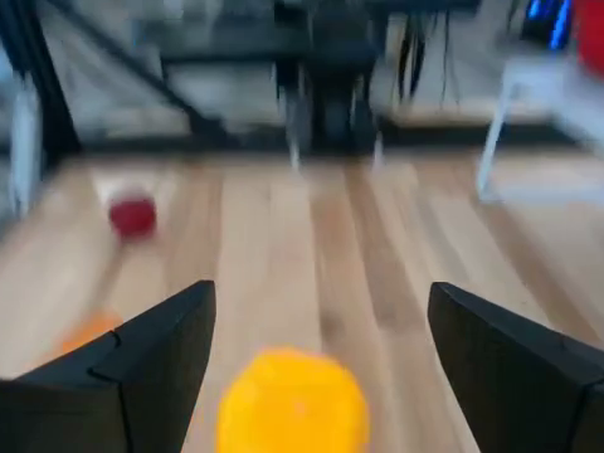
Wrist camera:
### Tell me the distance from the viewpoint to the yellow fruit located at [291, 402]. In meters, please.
0.179 m

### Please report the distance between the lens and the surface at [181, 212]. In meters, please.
0.436 m

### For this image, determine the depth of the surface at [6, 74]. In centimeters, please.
45.9 cm

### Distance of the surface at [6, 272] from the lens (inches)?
14.1 in

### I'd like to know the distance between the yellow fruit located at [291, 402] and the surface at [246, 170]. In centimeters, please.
36.8 cm

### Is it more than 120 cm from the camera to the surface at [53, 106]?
No

